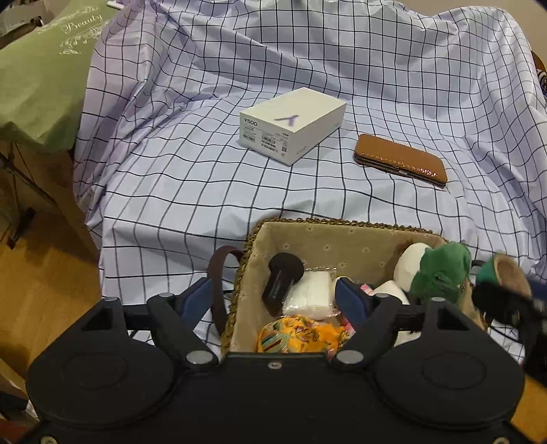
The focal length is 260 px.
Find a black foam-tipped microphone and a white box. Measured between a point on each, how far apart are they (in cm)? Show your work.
Black foam-tipped microphone: at (282, 278), depth: about 26.3 cm
White box: at (292, 124), depth: about 32.2 cm
Gap in the image plane: about 19.0 cm
Depth gap = 32.2 - 26.3 = 5.9 cm
Distance = sqrt(gap in the image plane^2 + depth gap^2) = sqrt(19.0^2 + 5.9^2) = 19.9 cm
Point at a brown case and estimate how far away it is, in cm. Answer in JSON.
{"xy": [401, 158], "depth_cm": 34.7}
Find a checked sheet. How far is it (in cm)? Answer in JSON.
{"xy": [205, 191], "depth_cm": 31.1}
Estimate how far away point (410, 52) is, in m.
0.429
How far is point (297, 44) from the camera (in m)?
0.467
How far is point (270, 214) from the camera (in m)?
0.283
